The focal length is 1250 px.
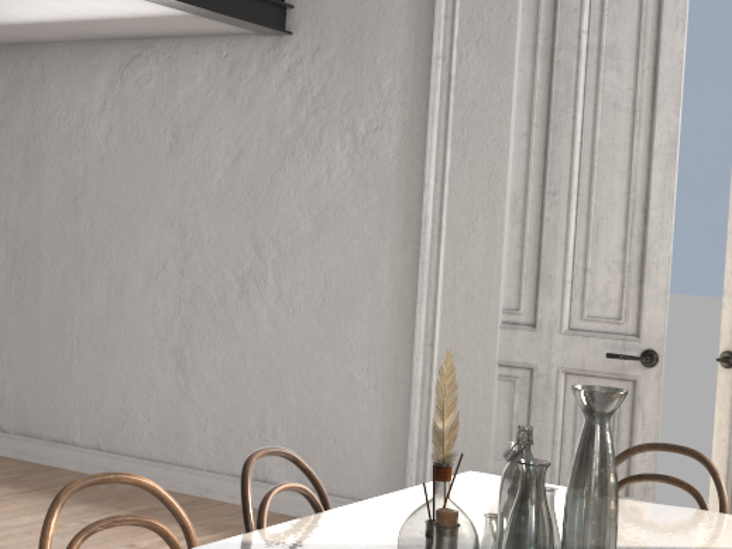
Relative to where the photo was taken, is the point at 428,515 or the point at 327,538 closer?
the point at 428,515

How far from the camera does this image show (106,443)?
7075 mm

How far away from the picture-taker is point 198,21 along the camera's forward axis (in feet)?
20.6

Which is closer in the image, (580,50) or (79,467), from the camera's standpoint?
(580,50)

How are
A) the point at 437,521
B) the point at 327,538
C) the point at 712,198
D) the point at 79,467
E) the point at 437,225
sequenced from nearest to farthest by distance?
1. the point at 437,521
2. the point at 327,538
3. the point at 437,225
4. the point at 79,467
5. the point at 712,198

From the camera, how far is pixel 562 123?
5.65 m

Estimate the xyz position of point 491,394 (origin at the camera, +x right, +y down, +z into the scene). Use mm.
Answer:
(583, 556, 5807)

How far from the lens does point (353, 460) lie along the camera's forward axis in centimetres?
620

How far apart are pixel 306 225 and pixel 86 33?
171 centimetres

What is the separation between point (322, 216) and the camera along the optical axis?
631cm

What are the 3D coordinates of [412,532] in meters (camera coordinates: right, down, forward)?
(0.09, 0.48, 2.35)

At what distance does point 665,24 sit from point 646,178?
67 centimetres

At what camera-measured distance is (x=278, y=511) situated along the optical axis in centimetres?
641

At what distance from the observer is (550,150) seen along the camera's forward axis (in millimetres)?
5681

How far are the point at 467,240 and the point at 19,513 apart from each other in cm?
254

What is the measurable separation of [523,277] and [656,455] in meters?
0.99

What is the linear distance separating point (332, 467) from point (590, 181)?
1.94 meters

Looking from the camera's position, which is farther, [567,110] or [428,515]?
[567,110]

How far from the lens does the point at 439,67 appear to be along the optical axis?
234 inches

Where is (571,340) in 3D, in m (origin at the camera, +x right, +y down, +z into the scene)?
(0.93, 0.30, 5.62)

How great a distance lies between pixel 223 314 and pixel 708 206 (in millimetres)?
41735

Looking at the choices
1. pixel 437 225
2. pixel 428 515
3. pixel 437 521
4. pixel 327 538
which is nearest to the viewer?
pixel 437 521

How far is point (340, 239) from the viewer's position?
6.25 m
